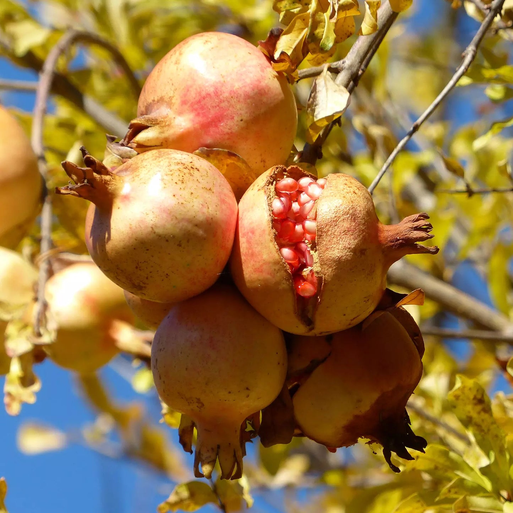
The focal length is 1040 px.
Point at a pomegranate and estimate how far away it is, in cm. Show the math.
Pixel: (317, 250)
Endpoints: (234, 245), (437, 252)
Span in the image = √((437 - 234)² + (252 - 245)²) = 203 px
True span ≈ 9.2 cm
Depth = focal length · true span / span in the image = 1040 · 9.2 / 203 = 47.1 cm
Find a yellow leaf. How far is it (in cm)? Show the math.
Pixel: (325, 103)
Endpoints: (312, 141), (332, 75)
Span in the image = √((332 - 312)² + (141 - 75)²) = 69 px
True span ≈ 3.4 cm
Depth = focal length · true span / span in the image = 1040 · 3.4 / 69 = 51.2 cm
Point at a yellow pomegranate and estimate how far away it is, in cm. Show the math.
Pixel: (84, 317)
Endpoints: (84, 262), (84, 373)
Span in the image = 373 - 262 = 111 px
True span ≈ 7.3 cm
Depth = focal length · true span / span in the image = 1040 · 7.3 / 111 = 68.4 cm
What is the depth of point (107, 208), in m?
0.481
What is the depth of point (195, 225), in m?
0.471
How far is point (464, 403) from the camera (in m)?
0.597
